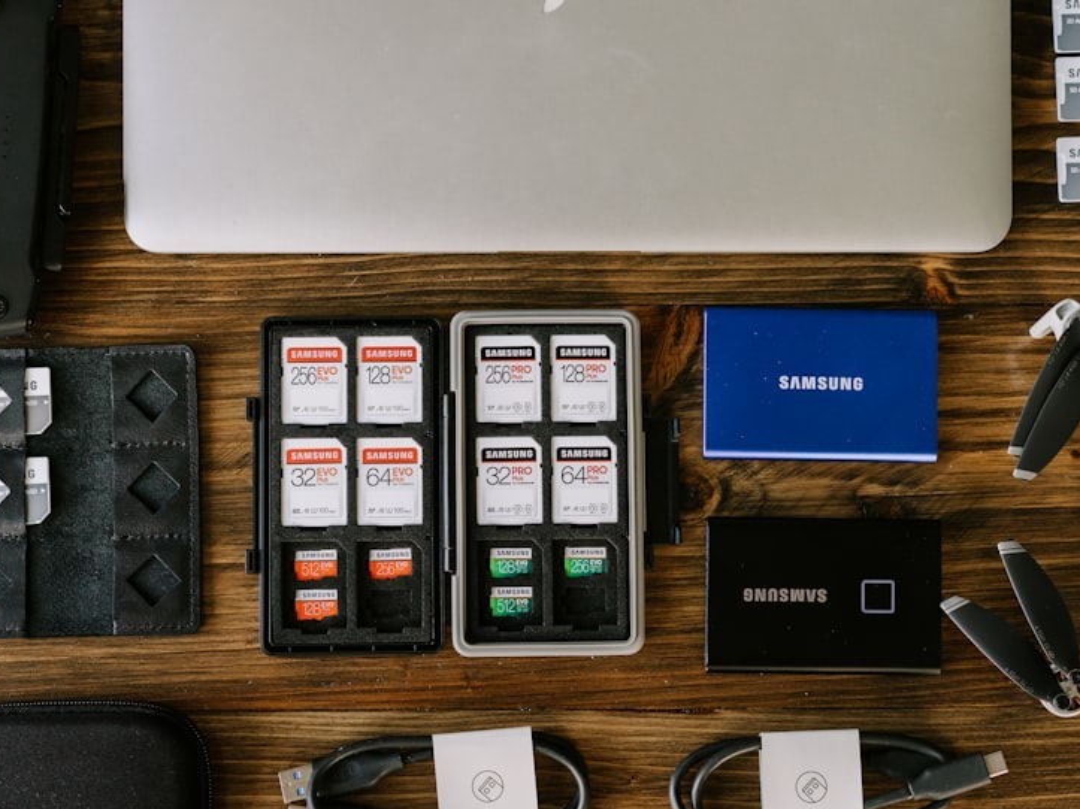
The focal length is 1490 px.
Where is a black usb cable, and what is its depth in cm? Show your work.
Location: (876, 756)
Endpoints: (669, 797), (1004, 770)
Size in pixels = √((1004 − 669)² + (797 − 770)²) = 336 px
Physical size ≈ 12.2 cm
Depth = focal length × physical size ÷ size in pixels = 1490 × 12.2 ÷ 336 = 54.1 cm
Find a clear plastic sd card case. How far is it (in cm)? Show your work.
Location: (451, 485)
Endpoints: (257, 491), (640, 476)
Size in pixels = √((640 − 257)² + (491 − 476)²) = 383 px
Physical size ≈ 14.0 cm
Depth = focal length × physical size ÷ size in pixels = 1490 × 14.0 ÷ 383 = 54.5 cm
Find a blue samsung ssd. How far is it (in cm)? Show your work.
Location: (819, 382)
Endpoints: (705, 379), (935, 388)
Size in pixels = √((935 − 705)² + (388 − 379)²) = 230 px
Physical size ≈ 8.4 cm
Depth = focal length × physical size ÷ size in pixels = 1490 × 8.4 ÷ 230 = 54.4 cm
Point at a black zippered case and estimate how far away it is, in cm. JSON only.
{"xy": [44, 806], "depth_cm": 53.9}
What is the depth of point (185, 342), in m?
0.556
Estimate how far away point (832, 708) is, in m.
0.555
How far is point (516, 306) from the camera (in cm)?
55.5
